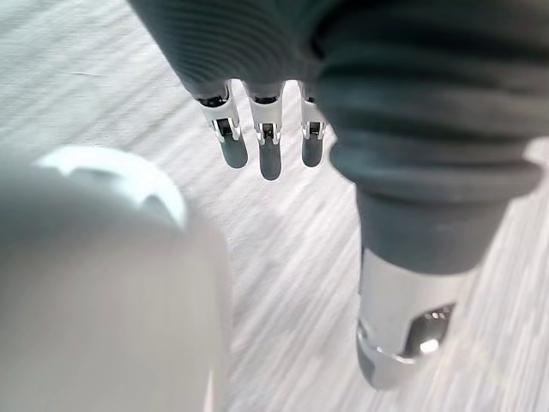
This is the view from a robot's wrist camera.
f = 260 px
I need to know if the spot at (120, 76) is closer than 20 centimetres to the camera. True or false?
false
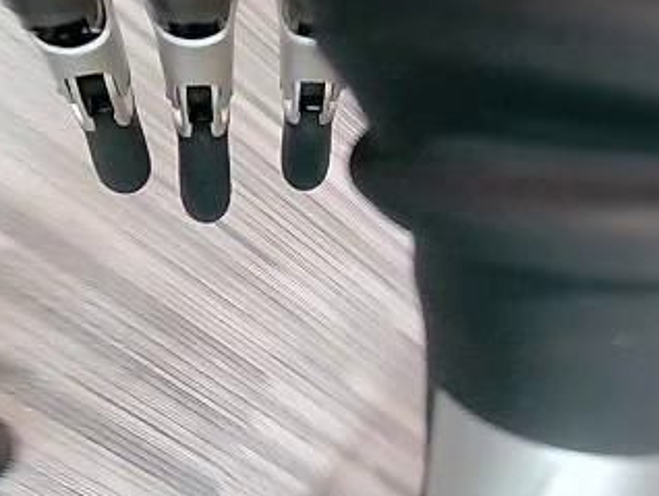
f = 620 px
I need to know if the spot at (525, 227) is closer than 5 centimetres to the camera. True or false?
false
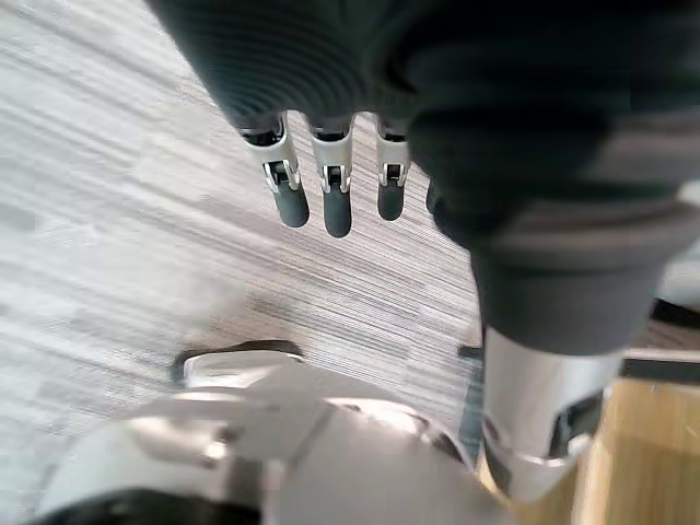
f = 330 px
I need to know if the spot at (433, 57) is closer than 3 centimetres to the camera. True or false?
false
